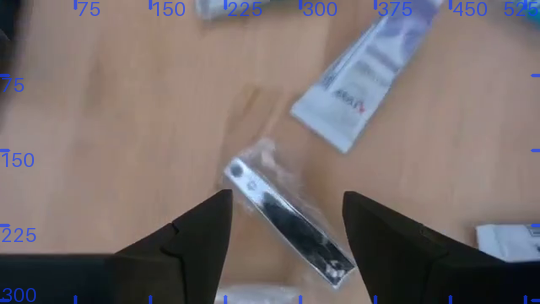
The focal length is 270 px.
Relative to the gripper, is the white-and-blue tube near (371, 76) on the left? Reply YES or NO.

NO

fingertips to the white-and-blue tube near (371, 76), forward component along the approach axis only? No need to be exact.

2 inches

